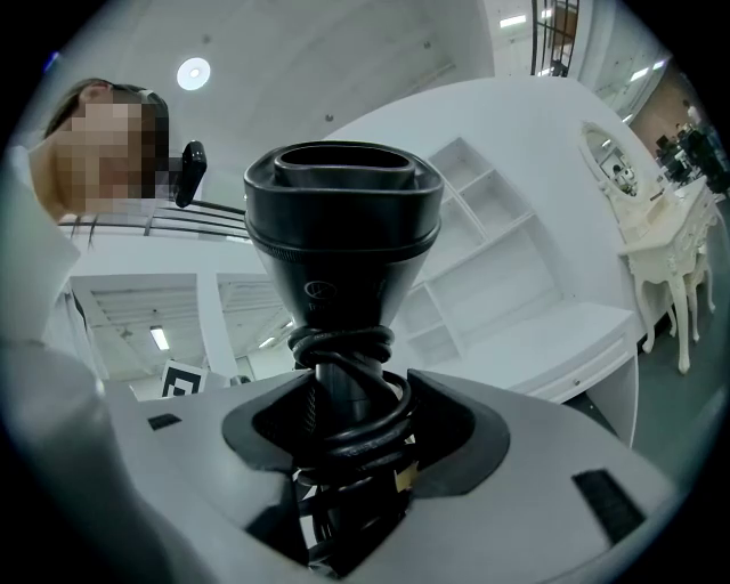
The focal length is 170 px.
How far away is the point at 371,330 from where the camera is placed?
92 mm

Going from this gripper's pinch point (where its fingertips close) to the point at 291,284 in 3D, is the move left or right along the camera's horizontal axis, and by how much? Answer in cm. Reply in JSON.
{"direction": "left", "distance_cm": 2.6}

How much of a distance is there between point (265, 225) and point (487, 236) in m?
0.976

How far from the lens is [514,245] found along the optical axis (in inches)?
33.40

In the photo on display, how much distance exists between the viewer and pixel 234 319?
9.217 feet

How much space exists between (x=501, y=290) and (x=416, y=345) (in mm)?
643

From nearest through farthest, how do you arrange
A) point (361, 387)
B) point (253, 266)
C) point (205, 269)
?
1. point (361, 387)
2. point (205, 269)
3. point (253, 266)

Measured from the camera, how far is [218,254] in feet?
5.252

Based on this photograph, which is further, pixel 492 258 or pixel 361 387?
pixel 492 258

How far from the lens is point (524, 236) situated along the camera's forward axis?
2.664 ft

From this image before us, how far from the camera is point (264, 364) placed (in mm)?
5277

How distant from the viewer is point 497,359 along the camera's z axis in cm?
91.2

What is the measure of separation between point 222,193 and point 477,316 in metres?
3.840

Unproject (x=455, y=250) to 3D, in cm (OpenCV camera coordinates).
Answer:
(58.1, -25.6, 103.7)

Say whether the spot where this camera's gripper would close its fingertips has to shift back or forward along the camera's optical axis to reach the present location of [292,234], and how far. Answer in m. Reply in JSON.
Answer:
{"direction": "back", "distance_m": 0.050}

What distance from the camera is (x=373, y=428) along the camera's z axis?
0.077 metres

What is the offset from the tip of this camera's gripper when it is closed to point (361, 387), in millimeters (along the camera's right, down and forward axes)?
(4, 3, -15)

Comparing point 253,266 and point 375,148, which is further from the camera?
point 253,266

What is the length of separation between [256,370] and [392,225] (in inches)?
283.51

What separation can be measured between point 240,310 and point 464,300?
327.1 centimetres

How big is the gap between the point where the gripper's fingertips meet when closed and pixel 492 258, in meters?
1.167

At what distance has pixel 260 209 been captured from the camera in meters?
0.054

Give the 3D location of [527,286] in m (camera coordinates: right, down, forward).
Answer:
(0.973, -0.017, 0.820)

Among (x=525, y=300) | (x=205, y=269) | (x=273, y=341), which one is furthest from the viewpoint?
(x=273, y=341)

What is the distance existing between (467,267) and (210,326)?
210.4cm

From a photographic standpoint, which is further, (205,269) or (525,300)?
(205,269)

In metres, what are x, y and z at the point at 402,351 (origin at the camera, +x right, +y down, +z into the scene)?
(0.223, 0.390, 1.033)
